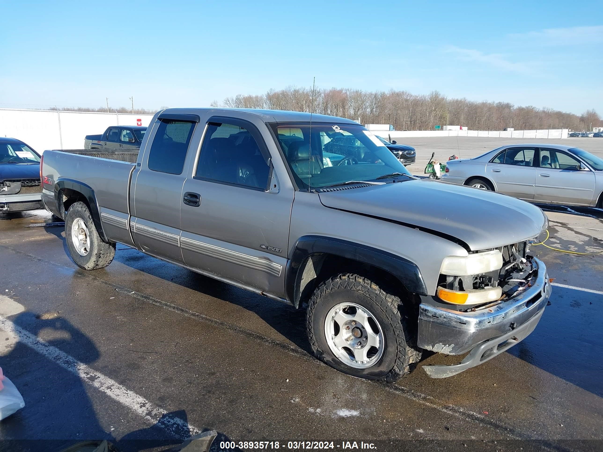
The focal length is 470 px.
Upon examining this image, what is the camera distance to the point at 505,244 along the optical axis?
3.06 meters

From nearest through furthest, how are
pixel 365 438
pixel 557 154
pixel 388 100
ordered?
pixel 365 438 < pixel 557 154 < pixel 388 100

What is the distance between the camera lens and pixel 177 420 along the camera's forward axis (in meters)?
3.01

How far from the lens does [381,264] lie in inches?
122

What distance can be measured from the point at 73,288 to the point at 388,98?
7328 centimetres

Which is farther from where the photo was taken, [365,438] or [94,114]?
[94,114]

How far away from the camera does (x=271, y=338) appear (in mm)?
4223

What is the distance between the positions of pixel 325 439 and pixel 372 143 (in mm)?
2848

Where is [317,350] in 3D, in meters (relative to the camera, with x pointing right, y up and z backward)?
(0.12, -0.97, -3.66)

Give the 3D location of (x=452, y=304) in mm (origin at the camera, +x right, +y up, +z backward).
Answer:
(961, -500, -2971)

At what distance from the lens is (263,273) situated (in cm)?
388

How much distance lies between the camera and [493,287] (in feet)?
10.3

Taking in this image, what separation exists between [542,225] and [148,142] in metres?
3.79

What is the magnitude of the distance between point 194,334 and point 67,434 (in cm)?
151

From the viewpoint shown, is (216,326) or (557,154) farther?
(557,154)

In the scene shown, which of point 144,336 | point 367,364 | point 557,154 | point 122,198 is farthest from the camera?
point 557,154

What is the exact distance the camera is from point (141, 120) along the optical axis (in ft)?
94.4

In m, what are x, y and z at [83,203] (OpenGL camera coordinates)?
(-2.75, 0.28, -5.90)

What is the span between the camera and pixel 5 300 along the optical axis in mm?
5070

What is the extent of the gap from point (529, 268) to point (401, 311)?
1.27 metres

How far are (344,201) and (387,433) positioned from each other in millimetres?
1584

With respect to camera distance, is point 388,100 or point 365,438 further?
point 388,100

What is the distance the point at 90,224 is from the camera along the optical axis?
577 centimetres
